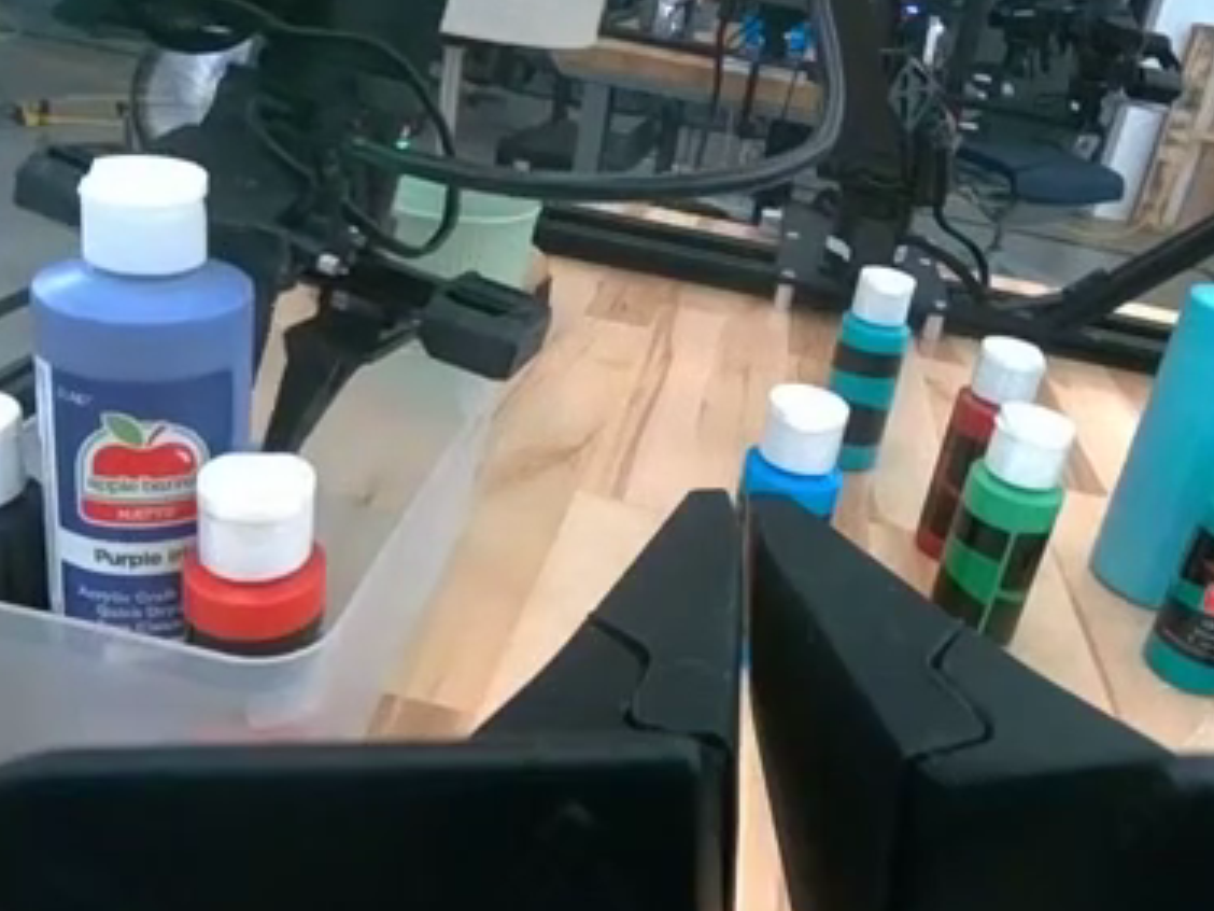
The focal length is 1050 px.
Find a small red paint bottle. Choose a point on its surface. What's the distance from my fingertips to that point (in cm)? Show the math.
Where the fingertips would meet: pixel (766, 539), depth ≈ 11.0 cm
Small red paint bottle: pixel (1008, 360), depth ≈ 43.1 cm
Forward = object depth − fingertip depth = 43.1 − 11.0 = 32.1 cm
Right of the fingertips ≈ 13.0 cm
Down from the fingertips ≈ -1.7 cm
Straight-line distance = √(forward² + right² + down²) = √(32.1² + 13.0² + (-1.7)²) = 34.7 cm
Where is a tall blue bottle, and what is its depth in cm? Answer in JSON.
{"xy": [140, 311], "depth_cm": 23.4}
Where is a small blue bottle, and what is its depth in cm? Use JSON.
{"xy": [873, 340], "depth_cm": 50.5}
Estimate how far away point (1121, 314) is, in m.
0.775
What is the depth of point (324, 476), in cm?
44.0
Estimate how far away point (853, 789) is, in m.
0.069
